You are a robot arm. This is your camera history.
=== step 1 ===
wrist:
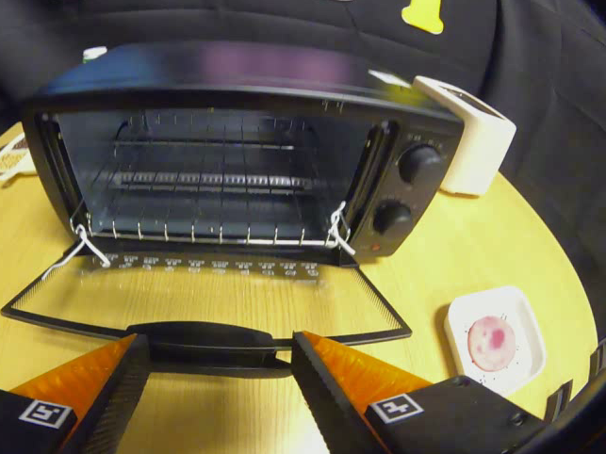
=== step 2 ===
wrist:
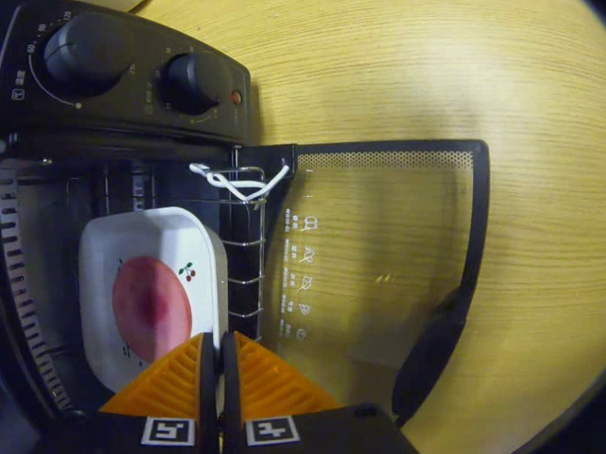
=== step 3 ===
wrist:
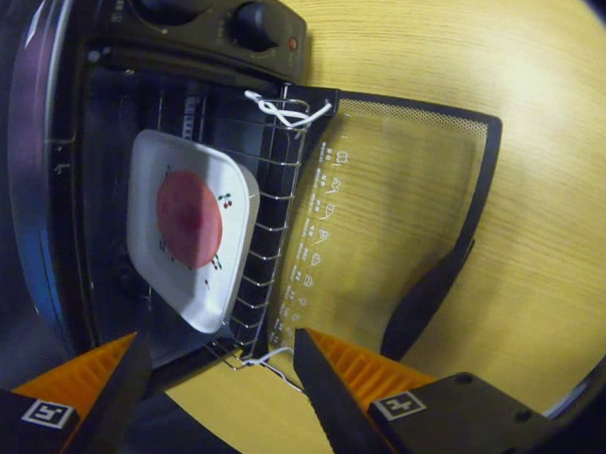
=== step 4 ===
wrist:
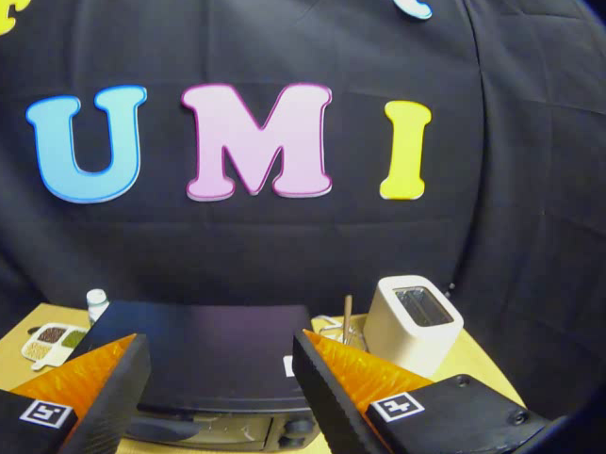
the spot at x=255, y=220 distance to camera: 81 cm
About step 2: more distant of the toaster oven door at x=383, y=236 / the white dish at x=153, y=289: the toaster oven door
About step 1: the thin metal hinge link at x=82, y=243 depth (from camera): 22 cm
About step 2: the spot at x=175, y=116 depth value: 13 cm
